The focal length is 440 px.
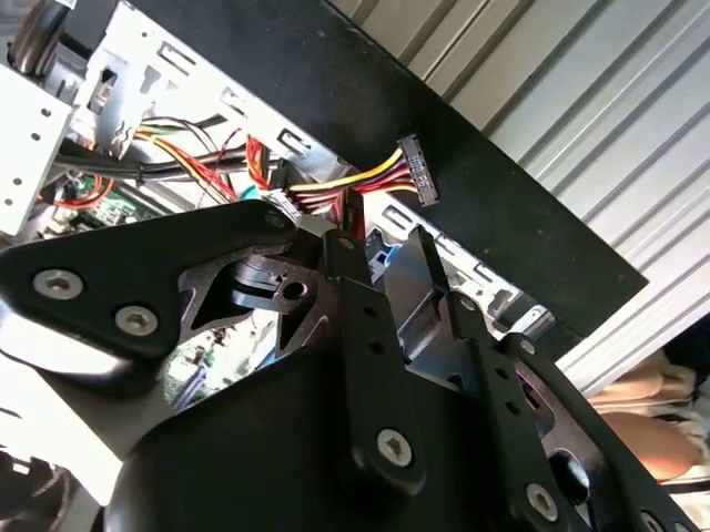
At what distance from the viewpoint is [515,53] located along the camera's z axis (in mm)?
295

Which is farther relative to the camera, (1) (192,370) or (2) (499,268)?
(1) (192,370)

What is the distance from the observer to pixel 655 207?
35.8 cm

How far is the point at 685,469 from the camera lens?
0.431 meters

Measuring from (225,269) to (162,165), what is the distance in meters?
0.196

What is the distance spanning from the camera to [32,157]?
154mm

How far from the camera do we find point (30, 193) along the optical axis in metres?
0.160

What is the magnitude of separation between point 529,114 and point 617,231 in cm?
13.5

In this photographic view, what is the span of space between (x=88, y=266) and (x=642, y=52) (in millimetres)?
362

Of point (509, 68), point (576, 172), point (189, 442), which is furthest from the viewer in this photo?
point (576, 172)

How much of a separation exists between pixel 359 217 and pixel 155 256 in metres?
0.070

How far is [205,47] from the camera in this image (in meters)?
0.130

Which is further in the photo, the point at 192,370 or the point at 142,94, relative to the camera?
the point at 192,370

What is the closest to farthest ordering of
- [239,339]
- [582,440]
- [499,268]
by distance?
1. [582,440]
2. [499,268]
3. [239,339]

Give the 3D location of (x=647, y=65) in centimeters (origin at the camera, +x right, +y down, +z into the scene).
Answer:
(20.5, -13.8, 30.3)

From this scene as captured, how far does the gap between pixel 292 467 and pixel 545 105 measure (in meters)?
0.324

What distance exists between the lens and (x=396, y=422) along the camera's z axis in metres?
0.069

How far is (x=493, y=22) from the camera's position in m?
0.285

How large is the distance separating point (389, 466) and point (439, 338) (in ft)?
0.181

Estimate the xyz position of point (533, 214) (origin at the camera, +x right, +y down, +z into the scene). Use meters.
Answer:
(0.066, -0.018, 0.162)

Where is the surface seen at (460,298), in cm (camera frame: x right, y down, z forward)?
(3.0, 1.0, 12.3)

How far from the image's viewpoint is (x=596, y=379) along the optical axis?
45.1 centimetres

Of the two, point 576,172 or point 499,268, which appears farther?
point 576,172
